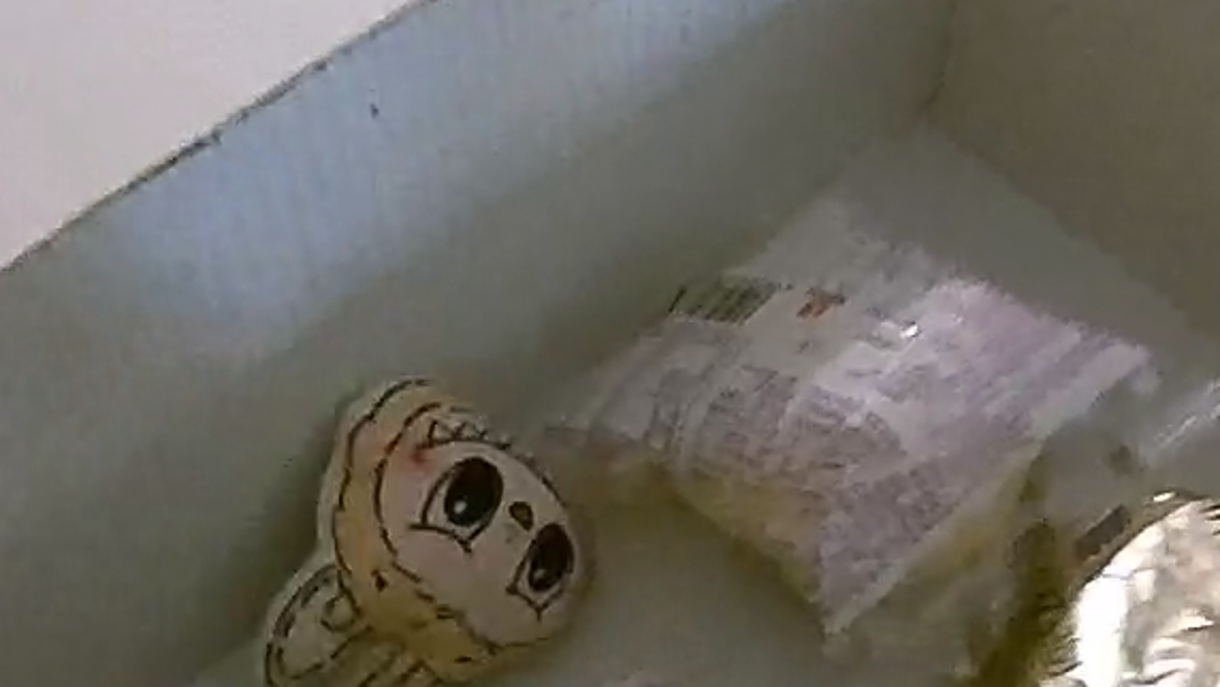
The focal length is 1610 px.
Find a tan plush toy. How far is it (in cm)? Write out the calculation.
Location: (451, 564)
Opposite edges: (321, 534), (561, 622)
Size in pixels = √((561 - 321)² + (622 - 534)²) = 256 px
Physical size ≈ 4.2 cm
Depth = focal length · physical size / size in pixels = 1610 · 4.2 / 256 = 26.4 cm
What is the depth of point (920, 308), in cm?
24.8
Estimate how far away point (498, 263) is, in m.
0.261
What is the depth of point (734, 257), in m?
0.322
